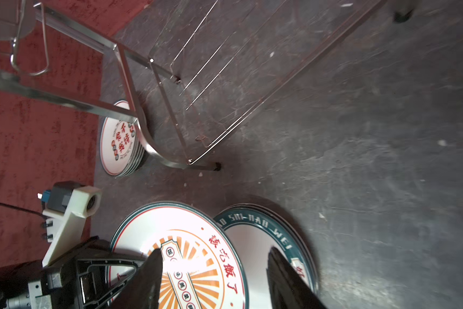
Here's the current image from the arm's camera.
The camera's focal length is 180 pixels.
(1) Is it a move to the right to line the TCP up with the plate at (203,288)?
1) Yes 2) No
Solution: 2
(2) What is the projected distance from the fingertips to the plate at (203,288) along the approach direction?
1) 13.0 centimeters 2) 6.1 centimeters
Solution: 2
(3) Vertical offset of the plate at (203,288) w.r.t. gripper axis, gripper frame.
1) 12.9 centimeters up 2) 12.9 centimeters down
Solution: 2
